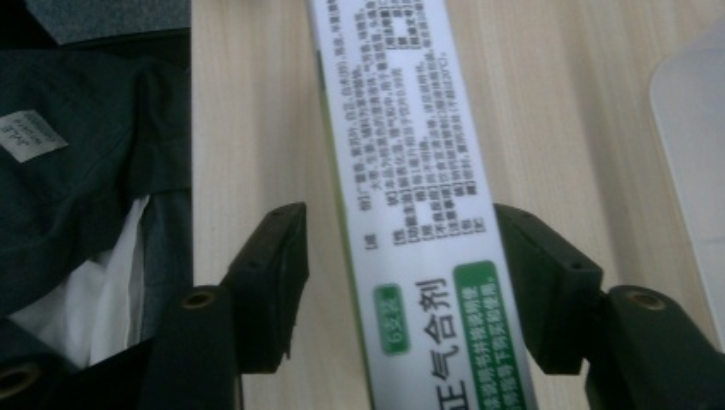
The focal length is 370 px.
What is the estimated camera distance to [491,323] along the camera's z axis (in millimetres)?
76

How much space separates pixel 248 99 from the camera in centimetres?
17.1

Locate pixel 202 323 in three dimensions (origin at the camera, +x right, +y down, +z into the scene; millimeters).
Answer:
(-26, 20, 61)

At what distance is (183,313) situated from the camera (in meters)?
0.063

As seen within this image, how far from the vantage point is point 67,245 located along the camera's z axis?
0.682 feet

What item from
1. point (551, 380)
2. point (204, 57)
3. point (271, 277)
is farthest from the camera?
point (204, 57)

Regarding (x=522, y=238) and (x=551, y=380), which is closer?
(x=522, y=238)

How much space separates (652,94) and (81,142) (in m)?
0.325

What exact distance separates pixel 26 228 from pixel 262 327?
0.671 feet

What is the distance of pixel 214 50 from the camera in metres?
0.174

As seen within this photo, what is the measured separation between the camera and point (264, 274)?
0.230 ft

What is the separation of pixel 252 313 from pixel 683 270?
18.5cm

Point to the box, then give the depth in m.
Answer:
(402,171), 0.082 m

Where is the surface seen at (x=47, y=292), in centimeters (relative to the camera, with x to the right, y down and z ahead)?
(-17.8, 5.0, 20.8)

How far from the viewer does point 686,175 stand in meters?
0.169

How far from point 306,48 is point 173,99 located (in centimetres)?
13.8

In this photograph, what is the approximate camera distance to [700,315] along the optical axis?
157 millimetres

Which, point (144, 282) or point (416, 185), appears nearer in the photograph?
point (416, 185)
